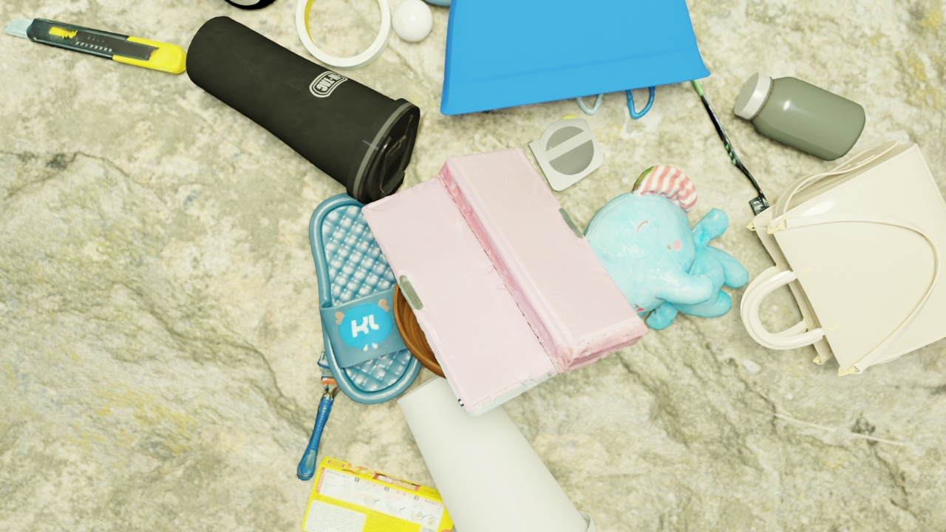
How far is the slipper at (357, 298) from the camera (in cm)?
67.4
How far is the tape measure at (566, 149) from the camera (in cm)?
68.4
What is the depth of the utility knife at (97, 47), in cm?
68.2
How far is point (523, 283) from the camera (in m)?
0.57
